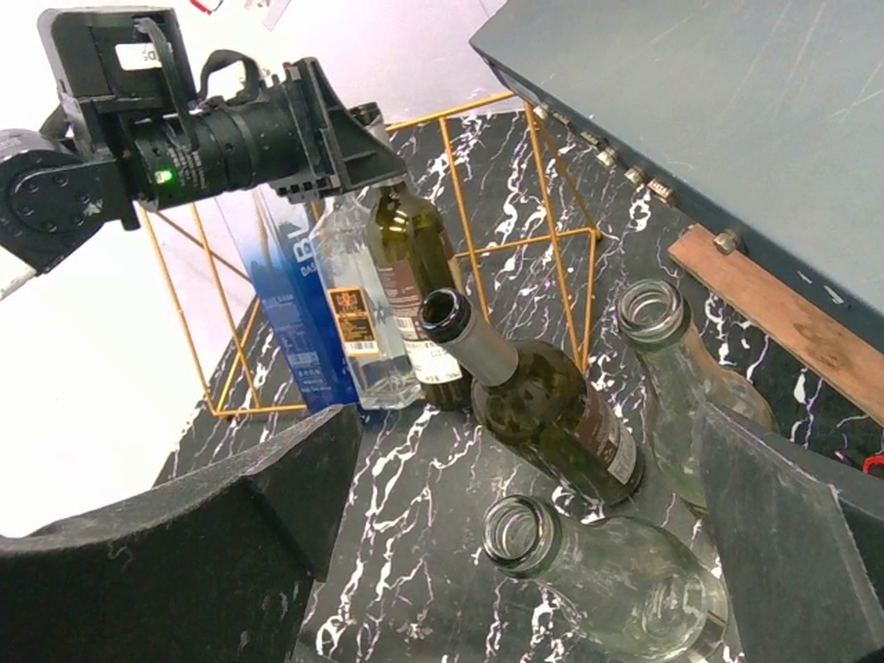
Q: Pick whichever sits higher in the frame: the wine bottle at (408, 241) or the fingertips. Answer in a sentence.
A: In the frame, the wine bottle at (408, 241) appears higher than the fingertips.
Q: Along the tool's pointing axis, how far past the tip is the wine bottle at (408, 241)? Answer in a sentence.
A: Moving straight along its axis, the tool tip reaches the level of the wine bottle at (408, 241) after 0.334 meters.
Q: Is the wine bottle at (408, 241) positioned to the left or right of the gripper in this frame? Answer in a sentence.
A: The wine bottle at (408, 241) is positioned to the gripper's left.
